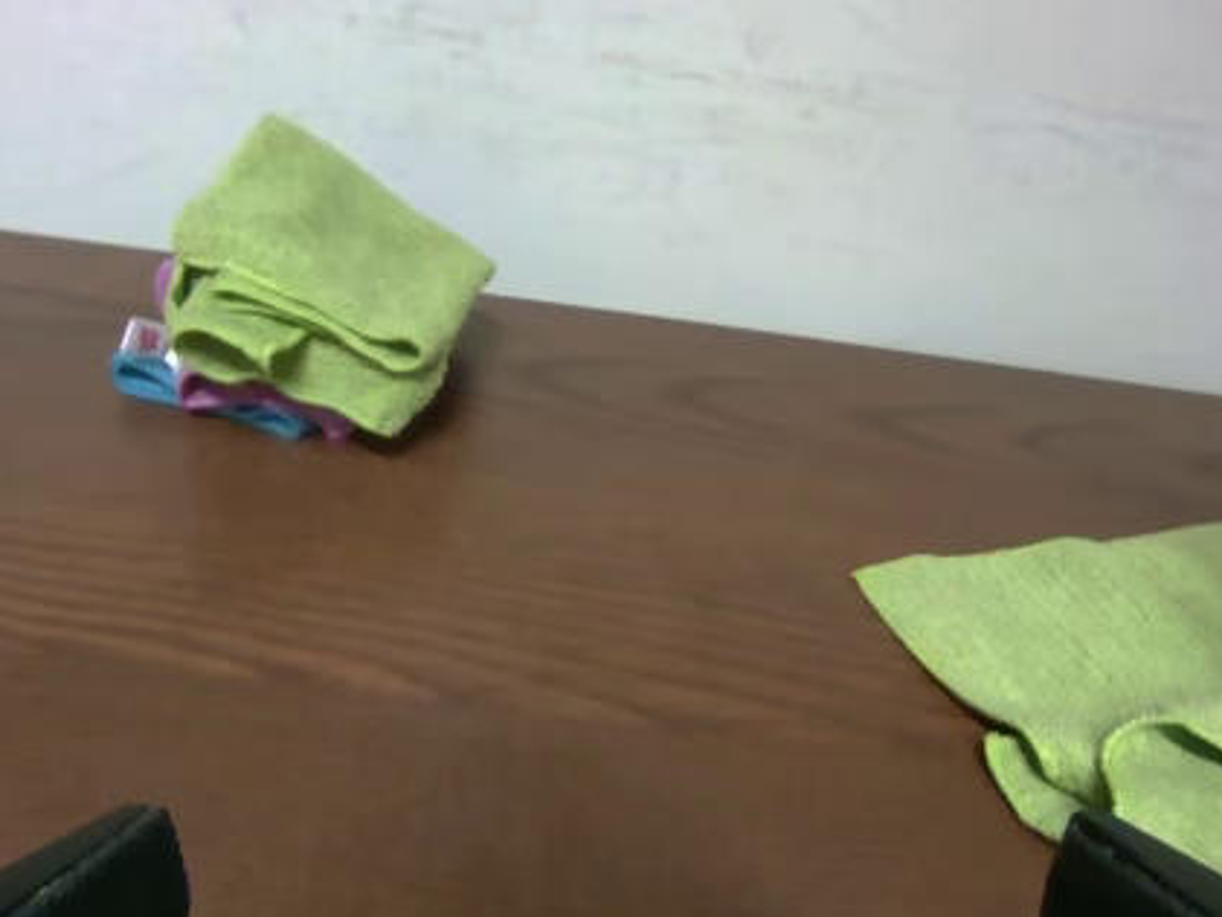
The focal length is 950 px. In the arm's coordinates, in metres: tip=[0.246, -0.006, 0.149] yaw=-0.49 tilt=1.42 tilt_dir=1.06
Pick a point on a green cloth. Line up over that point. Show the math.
Green cloth: pixel (326, 285)
Going straight down, the gripper lands: below the picture
Gap right in the picture ≈ -0.113 m
Gap up in the picture ≈ 0.333 m
Picture right, in the arm's axes = (cos(yaw), sin(yaw)) = (cos(-0.49), sin(-0.49)) = (0.882, -0.471)
Picture up, in the arm's axes = (-sin(yaw), cos(yaw)) = (0.471, 0.882)
Move = gap right × picture right + gap up × picture up = -0.113 × (0.882, -0.471) + 0.333 × (0.471, 0.882) = (0.057, 0.347) m
New position = tip + move = (0.246, -0.006) + (0.057, 0.347) = (0.303, 0.341) m
Distance to move = √(0.057² + 0.347²) = 0.352 m
Lined up before the move (within 0.02 m)? 0.352 ≥ 0.02, so no
